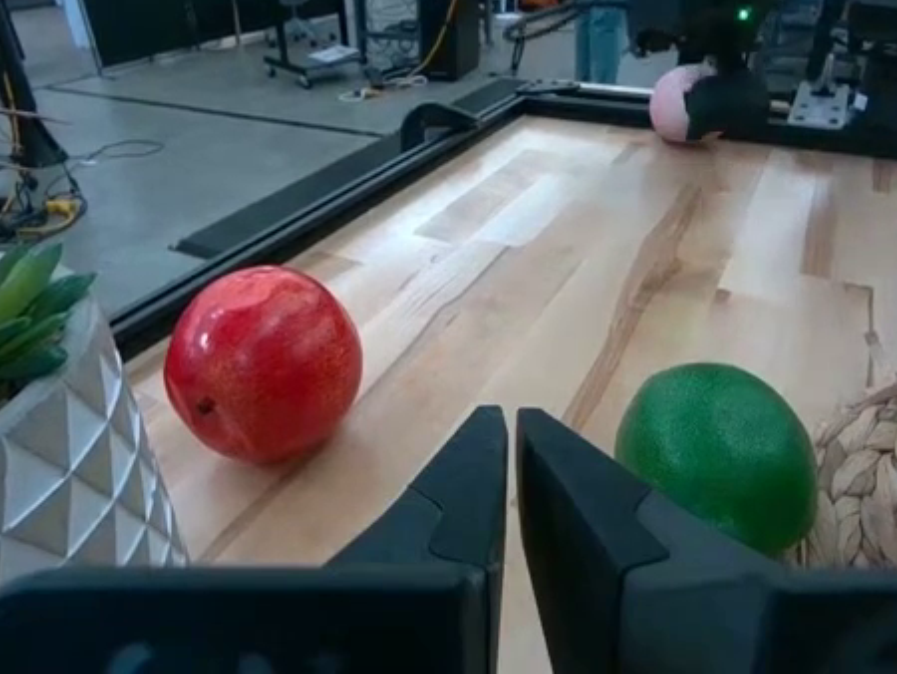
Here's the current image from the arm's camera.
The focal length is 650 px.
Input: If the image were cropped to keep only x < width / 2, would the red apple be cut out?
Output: No.
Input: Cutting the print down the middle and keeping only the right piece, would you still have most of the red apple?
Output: No.
